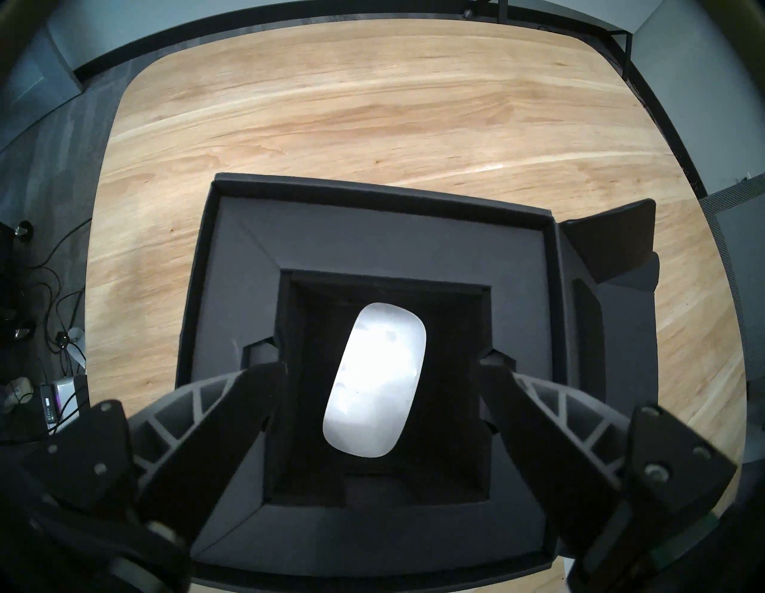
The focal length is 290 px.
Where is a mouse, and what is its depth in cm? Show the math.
Pixel: (374, 380)
Opposite edges: (338, 368), (415, 394)
Apparent size = √((415 - 338)² + (394 - 368)²) = 81 px
True size ≈ 5.7 cm
Depth = focal length × true size / apparent size = 290 × 5.7 / 81 = 20.4 cm
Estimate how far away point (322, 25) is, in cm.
38.8
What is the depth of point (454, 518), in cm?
14.0
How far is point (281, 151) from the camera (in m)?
0.33
